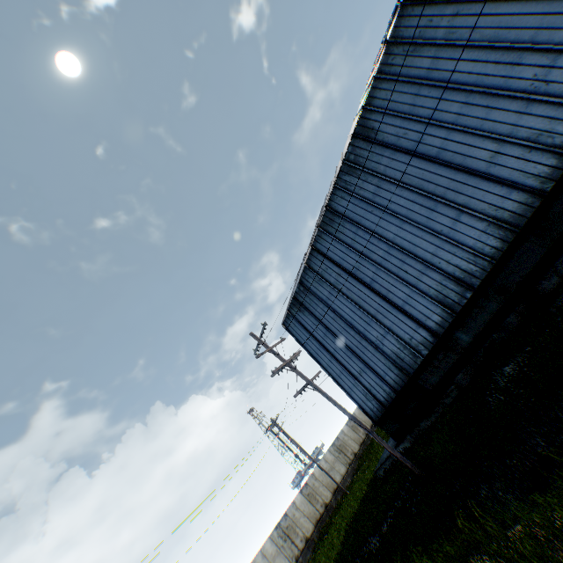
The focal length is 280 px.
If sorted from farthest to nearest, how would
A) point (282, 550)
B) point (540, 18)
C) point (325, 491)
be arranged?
point (325, 491)
point (282, 550)
point (540, 18)

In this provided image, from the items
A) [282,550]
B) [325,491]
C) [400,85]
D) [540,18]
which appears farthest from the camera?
[325,491]

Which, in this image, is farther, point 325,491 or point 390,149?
point 325,491

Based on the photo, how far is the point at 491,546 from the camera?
5.29 m

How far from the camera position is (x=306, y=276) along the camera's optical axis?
20.4 m

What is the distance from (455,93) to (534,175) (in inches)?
193

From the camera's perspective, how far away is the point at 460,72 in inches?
474

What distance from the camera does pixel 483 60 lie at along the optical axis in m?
11.4

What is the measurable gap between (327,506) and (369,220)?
2891 centimetres

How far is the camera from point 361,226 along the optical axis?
16.4 meters

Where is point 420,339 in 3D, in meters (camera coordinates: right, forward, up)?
(7.27, 14.68, -3.05)

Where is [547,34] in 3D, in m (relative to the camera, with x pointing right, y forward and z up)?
(9.44, 9.98, 8.75)

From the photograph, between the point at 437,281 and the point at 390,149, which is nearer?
the point at 437,281

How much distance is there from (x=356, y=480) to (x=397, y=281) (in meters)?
21.1

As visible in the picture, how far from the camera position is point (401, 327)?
15.4 meters

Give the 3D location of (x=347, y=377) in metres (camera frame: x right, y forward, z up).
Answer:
(4.40, 18.64, -6.38)

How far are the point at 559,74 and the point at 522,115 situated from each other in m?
1.40

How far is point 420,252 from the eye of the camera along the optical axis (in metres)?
14.2

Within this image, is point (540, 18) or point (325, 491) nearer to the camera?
point (540, 18)

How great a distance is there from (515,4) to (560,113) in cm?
456

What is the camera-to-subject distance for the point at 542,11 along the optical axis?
32.9 ft

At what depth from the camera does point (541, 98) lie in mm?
10203

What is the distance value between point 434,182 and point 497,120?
305 centimetres
